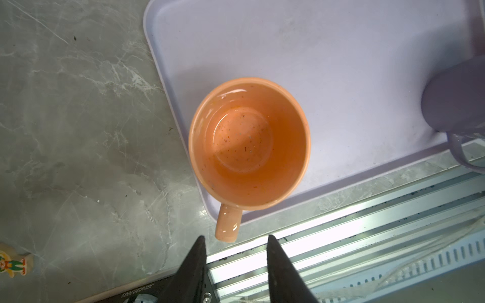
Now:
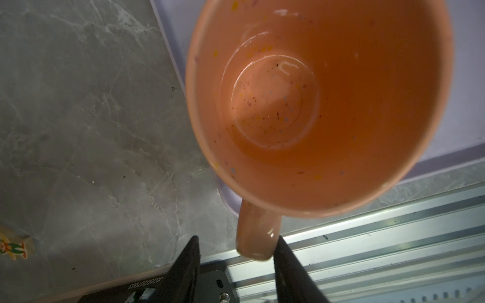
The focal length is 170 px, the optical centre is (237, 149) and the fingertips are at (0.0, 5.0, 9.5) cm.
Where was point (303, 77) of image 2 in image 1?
[261, 124]
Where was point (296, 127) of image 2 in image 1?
[257, 157]
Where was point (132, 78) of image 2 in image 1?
[139, 120]
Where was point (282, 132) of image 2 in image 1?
[248, 160]
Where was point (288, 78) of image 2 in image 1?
[251, 124]
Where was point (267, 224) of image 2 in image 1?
[233, 218]
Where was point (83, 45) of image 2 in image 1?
[103, 96]
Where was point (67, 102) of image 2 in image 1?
[84, 137]
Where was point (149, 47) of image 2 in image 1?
[154, 99]
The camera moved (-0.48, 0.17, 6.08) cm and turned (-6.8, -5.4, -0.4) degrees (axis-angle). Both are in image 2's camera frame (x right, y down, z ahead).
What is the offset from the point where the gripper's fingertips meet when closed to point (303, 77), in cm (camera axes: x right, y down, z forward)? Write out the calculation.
In image 1: (261, 124)
Lens distortion: small
Corrected for the turn = (261, 124) rotated by (6.8, 5.4, 0.4) degrees = (279, 102)
Parallax in y = 102 - 77 = 25 px
Pixels from centre = 102 - 149 = -47 px
Depth = (focal length × move down - pixels from centre × move ahead) / parallax = (170 × 0.17 - (-47) × 6.08) / 25 = (28.9 - (-285.76)) / 25 = 314.66 / 25 = 12.6 cm
Right of the camera ≈ 4.9 cm
Down from the camera ≈ -4.9 cm
From the fingertips = (right, down, depth) - fingertips = (4.9, -4.9, 12.6) - (0.0, 5.0, 9.5) = (4.9, -9.9, 3.1) cm
Would closing now pinch that exact spot? no
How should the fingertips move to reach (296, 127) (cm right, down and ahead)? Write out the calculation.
In image 1: (257, 157)
Lens distortion: small
Corrected for the turn = (257, 157) rotated by (6.8, 5.4, 0.4) degrees = (274, 137)
Parallax in x = 274 - 296 = -22 px
Pixels from centre = 274 - 237 = 37 px
Depth = (focal length × move right - pixels from centre × move ahead) / parallax = (170 × (-0.48) - 37 × 6.08) / (-22) = (-81.6 - 224.96) / (-22) = -306.56 / (-22) = 13.9 cm
Right of the camera = (x - centre x) × depth / focal length = (296 - 237) × 13.9 / 170 = 4.8 cm
Down from the camera = (y - centre y) × depth / focal length = (127 - 149) × 13.9 / 170 = -1.8 cm
From the fingertips = (right, down, depth) - fingertips = (4.8, -1.8, 13.9) - (0.0, 5.0, 9.5) = (4.8, -6.8, 4.4) cm
Would closing now pinch that exact spot? no
